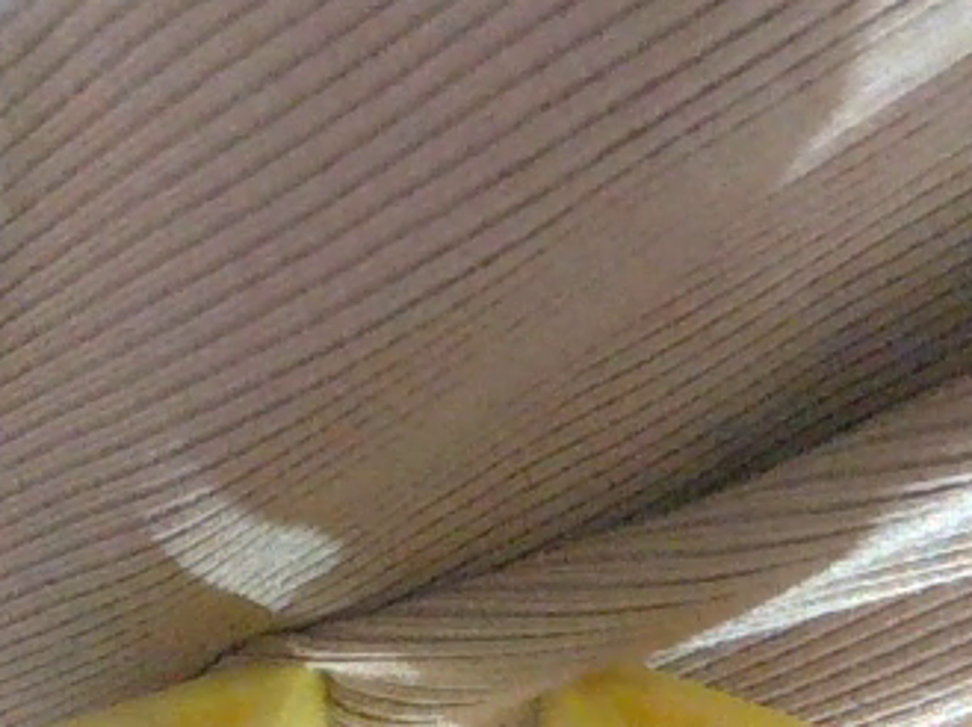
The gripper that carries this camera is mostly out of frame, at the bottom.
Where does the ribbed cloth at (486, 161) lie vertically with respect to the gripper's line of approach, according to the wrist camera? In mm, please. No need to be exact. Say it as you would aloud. Fifty millimetres up.
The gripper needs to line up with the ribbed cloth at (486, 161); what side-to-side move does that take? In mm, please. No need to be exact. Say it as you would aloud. Three millimetres right.
